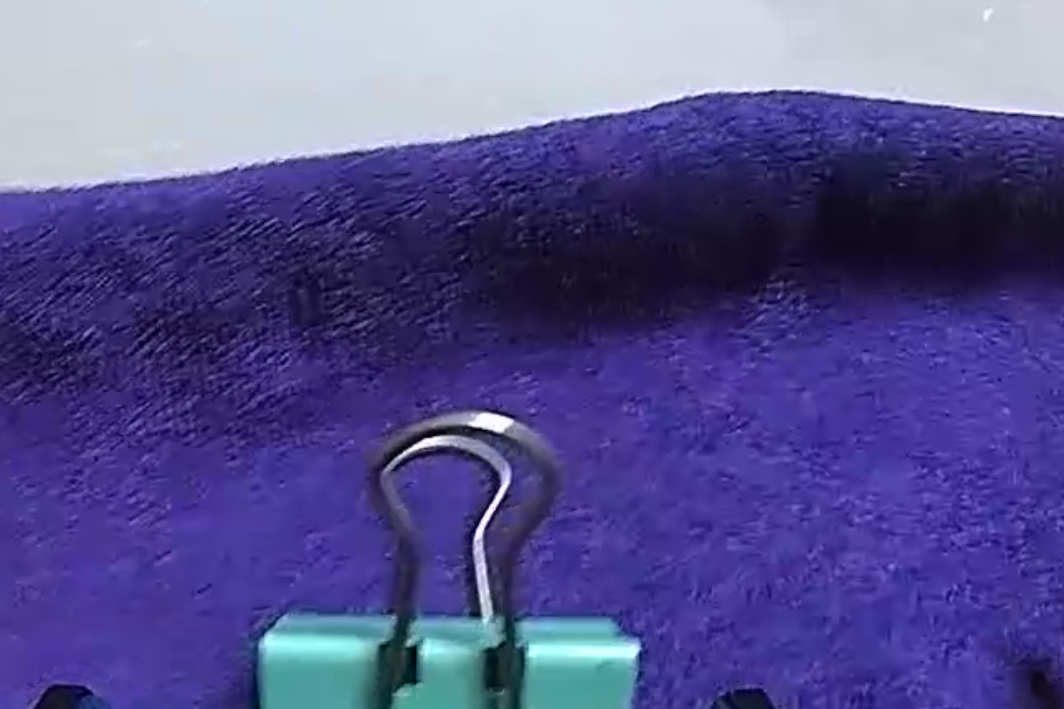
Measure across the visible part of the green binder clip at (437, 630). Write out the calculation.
Actual span ≈ 3.8 cm
Edge pixels: (268, 630), (620, 630)
Apparent span = 620 - 268 = 352 px
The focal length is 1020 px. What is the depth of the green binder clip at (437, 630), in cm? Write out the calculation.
Depth = focal length * actual span / apparent span = 1020 * 3.8 / 352 = 11.0 cm
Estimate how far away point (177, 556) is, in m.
0.130
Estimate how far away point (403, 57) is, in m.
0.186
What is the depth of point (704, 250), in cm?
13.8
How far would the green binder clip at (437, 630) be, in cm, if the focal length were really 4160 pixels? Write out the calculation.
Depth = focal length * actual span / apparent span = 4160 * 3.8 / 352 = 44.9 cm
